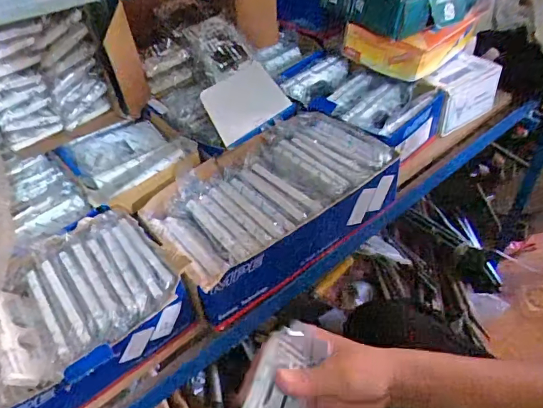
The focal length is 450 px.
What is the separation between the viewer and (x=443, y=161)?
703 millimetres

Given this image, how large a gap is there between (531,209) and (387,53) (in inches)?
32.59

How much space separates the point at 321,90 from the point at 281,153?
0.539 feet

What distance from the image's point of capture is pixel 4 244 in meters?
0.457

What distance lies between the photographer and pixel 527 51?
2.647 feet

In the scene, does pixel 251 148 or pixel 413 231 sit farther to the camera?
pixel 413 231

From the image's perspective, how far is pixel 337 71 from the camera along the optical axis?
2.319ft

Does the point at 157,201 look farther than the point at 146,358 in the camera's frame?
Yes

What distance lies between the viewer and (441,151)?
2.292ft

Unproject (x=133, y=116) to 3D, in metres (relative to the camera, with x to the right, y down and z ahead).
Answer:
(-0.202, -0.128, 0.660)

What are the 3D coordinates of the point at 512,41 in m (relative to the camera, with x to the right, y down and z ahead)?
(0.434, -0.293, 0.813)

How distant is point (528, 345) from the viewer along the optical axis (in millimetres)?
1222

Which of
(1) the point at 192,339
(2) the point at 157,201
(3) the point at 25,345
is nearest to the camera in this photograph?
(3) the point at 25,345

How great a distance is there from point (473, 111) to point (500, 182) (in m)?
0.690

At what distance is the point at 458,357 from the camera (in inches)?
16.66

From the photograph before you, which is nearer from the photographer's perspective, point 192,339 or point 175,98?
point 192,339

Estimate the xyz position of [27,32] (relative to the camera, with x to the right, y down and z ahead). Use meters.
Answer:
(-0.285, -0.200, 0.526)

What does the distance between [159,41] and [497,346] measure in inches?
45.70

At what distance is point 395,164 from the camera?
1.794 ft

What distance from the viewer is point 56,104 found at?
594 millimetres

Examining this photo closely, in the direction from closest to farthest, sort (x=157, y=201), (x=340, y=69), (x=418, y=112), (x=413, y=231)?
(x=157, y=201), (x=418, y=112), (x=340, y=69), (x=413, y=231)

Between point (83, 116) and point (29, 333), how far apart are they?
0.308 m

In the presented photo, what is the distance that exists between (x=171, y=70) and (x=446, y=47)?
0.409m
